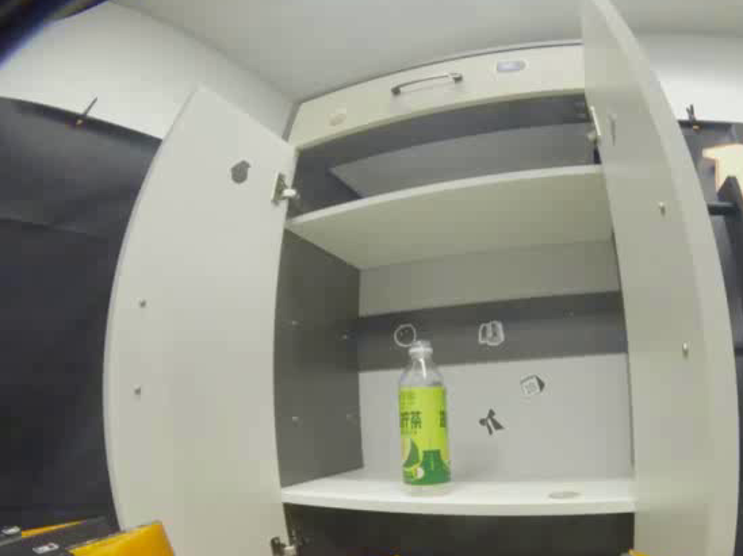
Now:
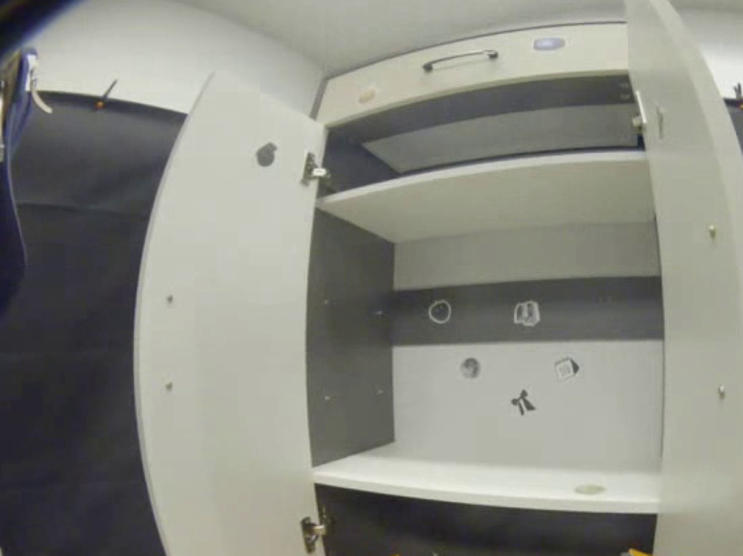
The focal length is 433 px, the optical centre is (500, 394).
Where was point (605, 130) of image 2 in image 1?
[563, 150]
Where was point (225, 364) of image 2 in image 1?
[195, 377]
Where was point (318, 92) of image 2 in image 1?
[290, 116]
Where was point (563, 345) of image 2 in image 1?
[529, 363]
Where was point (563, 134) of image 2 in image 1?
[522, 157]
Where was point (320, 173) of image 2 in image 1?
[290, 194]
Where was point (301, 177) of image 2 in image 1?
[272, 197]
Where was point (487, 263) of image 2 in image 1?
[451, 284]
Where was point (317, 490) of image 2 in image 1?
[287, 510]
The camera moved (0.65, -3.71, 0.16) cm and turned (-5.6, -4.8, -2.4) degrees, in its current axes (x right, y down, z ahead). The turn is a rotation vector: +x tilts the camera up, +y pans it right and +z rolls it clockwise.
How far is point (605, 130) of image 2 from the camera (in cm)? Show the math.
In image 1: (563, 150)
Lens distortion: too large to triangulate
Estimated depth ≈ 56.2 cm
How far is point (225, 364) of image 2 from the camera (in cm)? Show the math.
In image 1: (195, 377)
Lens distortion: too large to triangulate
Estimated depth ≈ 42.4 cm
